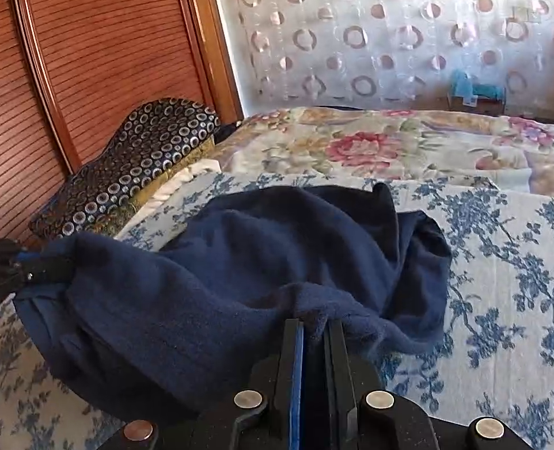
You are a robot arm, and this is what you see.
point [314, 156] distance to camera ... 1.26m
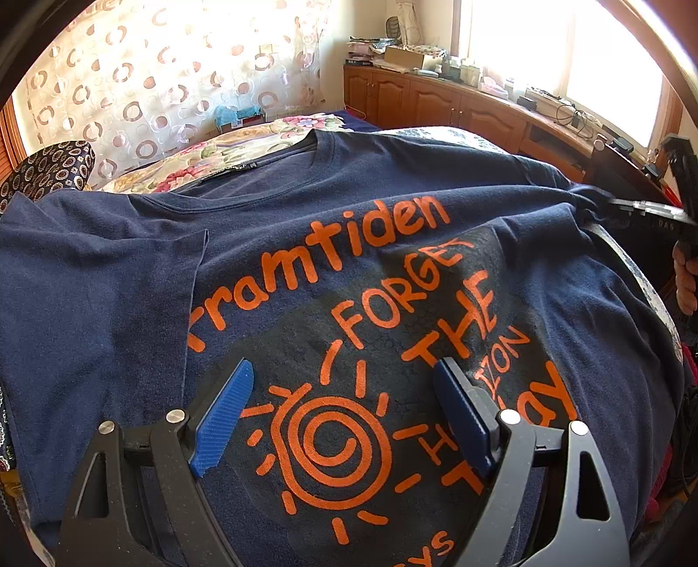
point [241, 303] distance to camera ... 0.14m
